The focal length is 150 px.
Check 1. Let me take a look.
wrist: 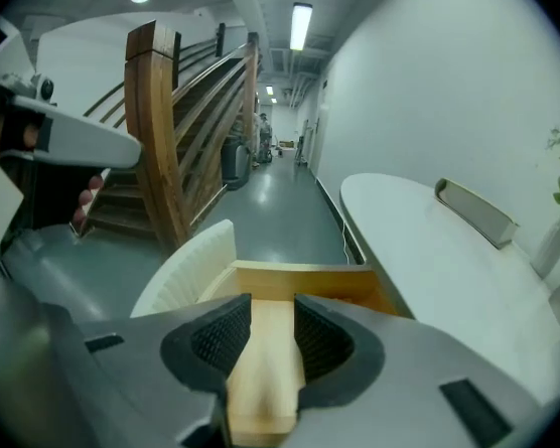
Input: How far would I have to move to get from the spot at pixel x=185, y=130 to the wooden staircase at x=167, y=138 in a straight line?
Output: 246 millimetres.
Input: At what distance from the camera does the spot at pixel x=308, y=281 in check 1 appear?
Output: 243 millimetres.
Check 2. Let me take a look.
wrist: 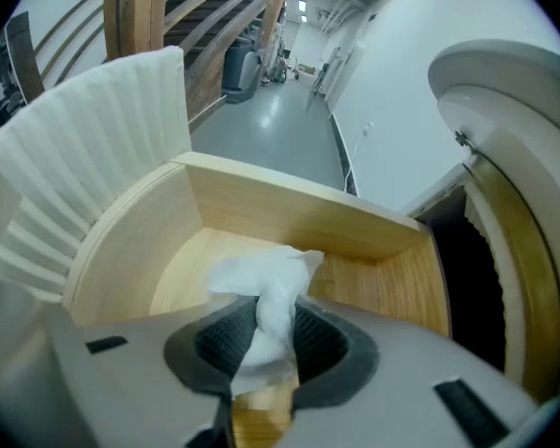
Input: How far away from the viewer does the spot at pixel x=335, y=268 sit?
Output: 188 millimetres.
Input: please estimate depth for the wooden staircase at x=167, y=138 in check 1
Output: 518 millimetres.
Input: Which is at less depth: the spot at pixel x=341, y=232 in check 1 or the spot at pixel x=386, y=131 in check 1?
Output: The spot at pixel x=386, y=131 in check 1.
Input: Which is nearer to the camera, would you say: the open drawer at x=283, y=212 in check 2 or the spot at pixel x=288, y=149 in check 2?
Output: The open drawer at x=283, y=212 in check 2.
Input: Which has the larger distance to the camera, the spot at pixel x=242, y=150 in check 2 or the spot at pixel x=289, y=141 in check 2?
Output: The spot at pixel x=289, y=141 in check 2.
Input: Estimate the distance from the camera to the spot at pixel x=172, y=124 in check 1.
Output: 522 millimetres.
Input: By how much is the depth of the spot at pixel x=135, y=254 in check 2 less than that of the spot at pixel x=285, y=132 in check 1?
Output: 4138 millimetres.
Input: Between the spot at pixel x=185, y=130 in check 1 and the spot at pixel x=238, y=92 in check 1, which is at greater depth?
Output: The spot at pixel x=238, y=92 in check 1.
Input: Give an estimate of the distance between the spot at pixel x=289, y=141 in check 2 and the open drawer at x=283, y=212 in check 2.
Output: 1364 millimetres.
